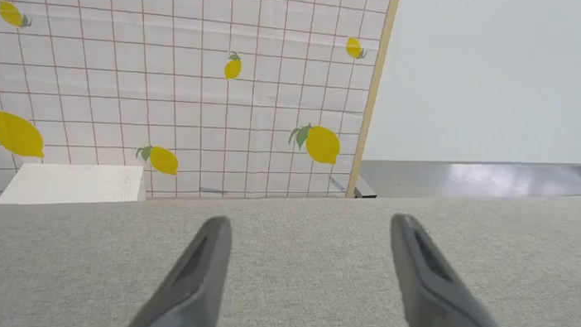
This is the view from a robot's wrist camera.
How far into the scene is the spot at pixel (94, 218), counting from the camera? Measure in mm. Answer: 307 millimetres
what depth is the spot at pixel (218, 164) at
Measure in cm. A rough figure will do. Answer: 84 centimetres
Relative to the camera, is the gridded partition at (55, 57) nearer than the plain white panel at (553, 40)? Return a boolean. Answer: true
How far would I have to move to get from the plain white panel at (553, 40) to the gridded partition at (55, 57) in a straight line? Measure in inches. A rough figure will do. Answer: 45 inches
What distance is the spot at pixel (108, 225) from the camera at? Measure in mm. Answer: 301 millimetres
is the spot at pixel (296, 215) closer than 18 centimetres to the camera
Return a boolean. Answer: false
